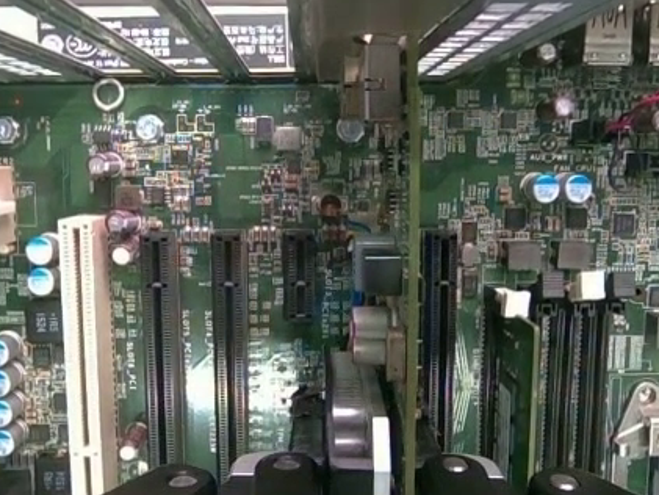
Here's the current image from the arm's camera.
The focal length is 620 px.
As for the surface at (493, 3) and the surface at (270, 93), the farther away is the surface at (270, 93).
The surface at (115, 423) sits seven inches from the camera.
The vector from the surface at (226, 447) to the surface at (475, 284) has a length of four inches.
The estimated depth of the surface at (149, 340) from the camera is seven inches.
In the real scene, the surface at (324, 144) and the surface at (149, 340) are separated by three inches, point to point.
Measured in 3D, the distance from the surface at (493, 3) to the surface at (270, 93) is four inches.
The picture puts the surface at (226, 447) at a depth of seven inches.
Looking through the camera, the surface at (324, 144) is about seven inches away.
